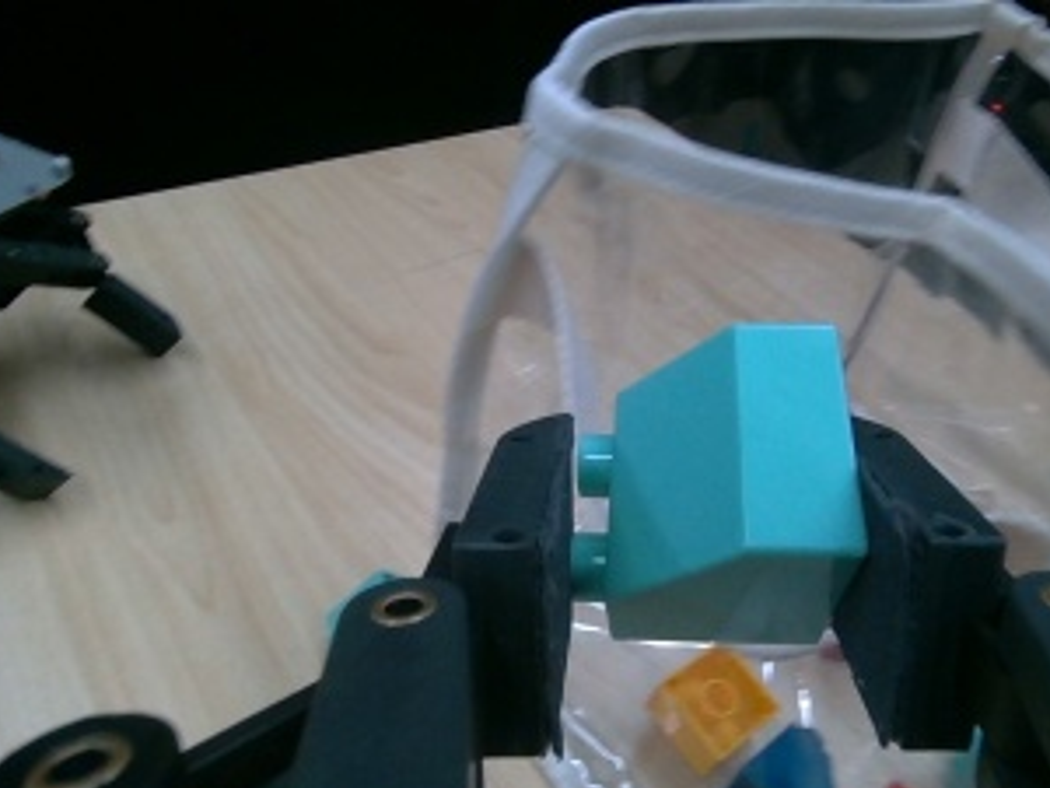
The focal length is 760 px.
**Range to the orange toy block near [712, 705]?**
~25.9 centimetres.

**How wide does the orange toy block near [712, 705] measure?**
~3.6 centimetres.

